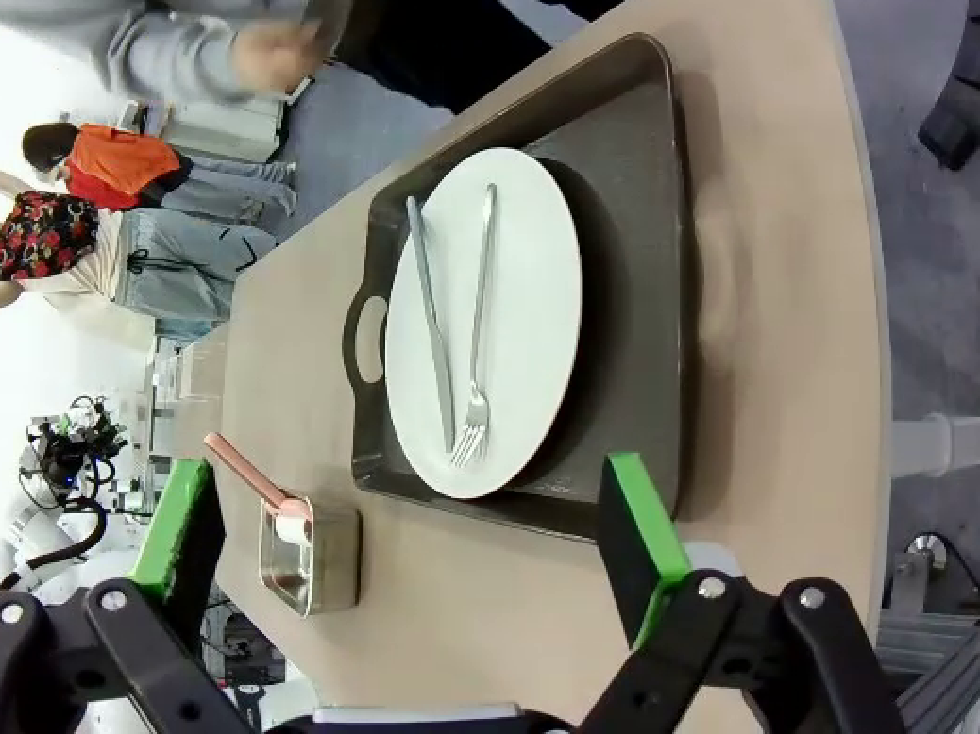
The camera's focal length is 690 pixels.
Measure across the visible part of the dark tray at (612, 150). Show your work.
Real span ≈ 29.7 cm
Edge pixels: (512, 523), (526, 96)
Span in the image = √((526 - 512)² + (523 - 96)²) = 427 px
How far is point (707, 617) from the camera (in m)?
0.086
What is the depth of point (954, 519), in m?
0.800
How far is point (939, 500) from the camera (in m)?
0.832
